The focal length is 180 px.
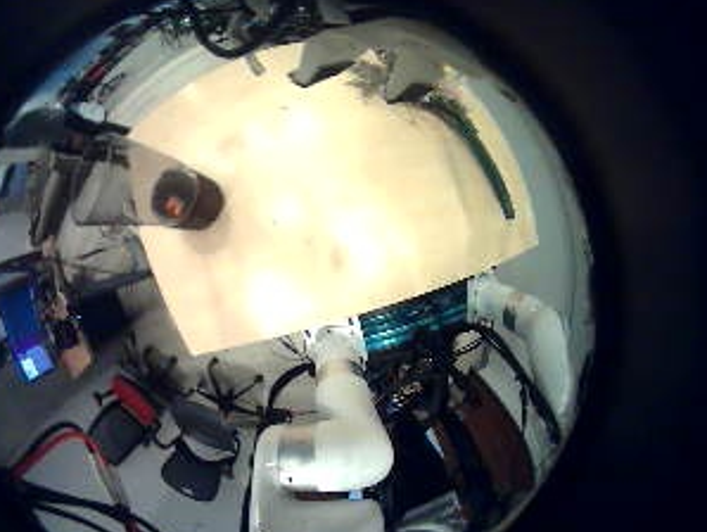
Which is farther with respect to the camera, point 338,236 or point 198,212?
point 338,236

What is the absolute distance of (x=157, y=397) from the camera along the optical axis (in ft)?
2.275

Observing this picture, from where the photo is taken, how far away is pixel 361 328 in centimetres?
44.4

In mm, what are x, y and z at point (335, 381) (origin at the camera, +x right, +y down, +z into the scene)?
(-16, 179, 247)

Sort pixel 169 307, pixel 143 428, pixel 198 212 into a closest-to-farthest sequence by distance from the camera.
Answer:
pixel 198 212
pixel 169 307
pixel 143 428

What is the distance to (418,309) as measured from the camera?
18.73 inches

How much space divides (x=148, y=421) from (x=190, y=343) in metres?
1.463

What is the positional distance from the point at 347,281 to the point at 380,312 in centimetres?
14.6

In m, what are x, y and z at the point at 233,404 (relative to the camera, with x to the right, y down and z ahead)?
(-0.881, 1.134, 0.917)

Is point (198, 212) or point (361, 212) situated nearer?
point (198, 212)

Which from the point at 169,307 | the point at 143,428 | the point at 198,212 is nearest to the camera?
the point at 198,212

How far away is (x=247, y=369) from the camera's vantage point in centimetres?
105.0

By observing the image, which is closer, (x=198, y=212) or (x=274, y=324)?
(x=198, y=212)

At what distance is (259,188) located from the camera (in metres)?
0.312

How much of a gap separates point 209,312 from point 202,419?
0.932 m

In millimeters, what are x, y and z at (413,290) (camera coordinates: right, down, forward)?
(133, 49, 402)

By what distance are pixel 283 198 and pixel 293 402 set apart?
1605mm

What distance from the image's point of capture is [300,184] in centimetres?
33.0

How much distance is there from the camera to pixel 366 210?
362mm

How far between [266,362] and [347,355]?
1114 millimetres

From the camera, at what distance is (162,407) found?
0.548 m

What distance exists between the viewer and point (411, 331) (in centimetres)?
47.4

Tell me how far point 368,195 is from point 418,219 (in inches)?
4.47
